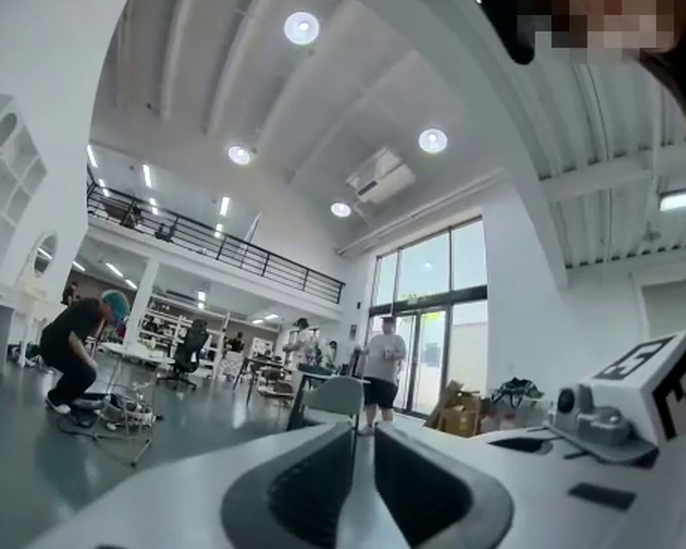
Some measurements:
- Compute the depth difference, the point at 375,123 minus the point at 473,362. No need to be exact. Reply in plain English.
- The difference in camera distance, the point at 375,123 minus the point at 473,362, is 1.1 m.
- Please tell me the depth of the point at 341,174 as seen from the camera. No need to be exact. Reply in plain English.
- Looking through the camera, the point at 341,174 is about 5.9 m away.
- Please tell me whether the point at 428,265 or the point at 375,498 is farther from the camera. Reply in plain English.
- Comparing the point at 375,498 and the point at 428,265, the more distant object is the point at 428,265.
